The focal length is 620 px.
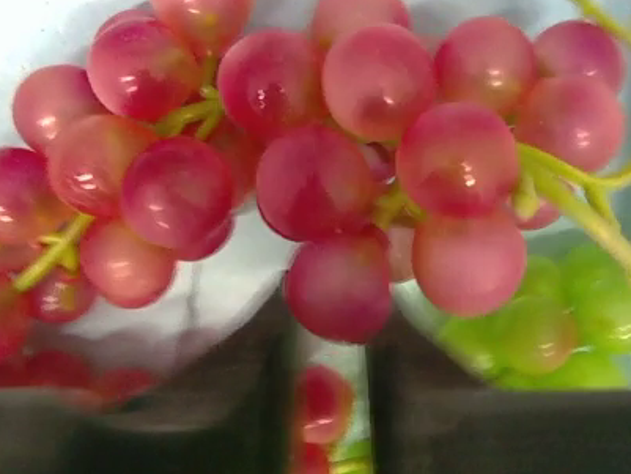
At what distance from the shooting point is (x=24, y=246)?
124 millimetres

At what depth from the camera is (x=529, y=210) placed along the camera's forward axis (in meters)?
0.10

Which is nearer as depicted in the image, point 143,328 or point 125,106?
point 125,106

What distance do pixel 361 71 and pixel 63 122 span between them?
5.6 centimetres

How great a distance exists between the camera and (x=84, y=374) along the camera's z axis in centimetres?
15.9

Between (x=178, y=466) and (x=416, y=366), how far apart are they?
46mm

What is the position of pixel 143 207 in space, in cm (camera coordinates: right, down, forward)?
(-2.7, -0.5, 9.9)

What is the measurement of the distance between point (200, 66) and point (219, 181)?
0.081ft

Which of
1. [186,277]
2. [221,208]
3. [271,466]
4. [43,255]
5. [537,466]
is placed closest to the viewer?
[537,466]

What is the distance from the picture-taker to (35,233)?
12.0 centimetres

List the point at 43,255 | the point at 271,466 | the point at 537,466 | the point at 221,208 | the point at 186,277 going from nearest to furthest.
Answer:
the point at 537,466 < the point at 271,466 < the point at 221,208 < the point at 43,255 < the point at 186,277

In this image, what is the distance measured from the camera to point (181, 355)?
173 mm

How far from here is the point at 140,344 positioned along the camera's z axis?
0.17 metres

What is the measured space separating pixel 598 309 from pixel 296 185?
0.08 m

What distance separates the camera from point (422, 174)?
8.9 cm

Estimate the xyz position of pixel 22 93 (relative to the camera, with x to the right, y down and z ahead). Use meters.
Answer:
(-0.053, -0.026, 0.115)

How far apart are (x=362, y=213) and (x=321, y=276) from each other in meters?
0.01

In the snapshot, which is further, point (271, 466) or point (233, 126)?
point (233, 126)

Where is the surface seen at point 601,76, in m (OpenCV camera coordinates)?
(0.051, -0.028, 0.105)

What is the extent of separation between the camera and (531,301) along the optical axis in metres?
0.14

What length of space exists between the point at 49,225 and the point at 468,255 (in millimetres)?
78

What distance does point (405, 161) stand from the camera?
9.1 cm

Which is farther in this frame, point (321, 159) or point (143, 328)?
point (143, 328)
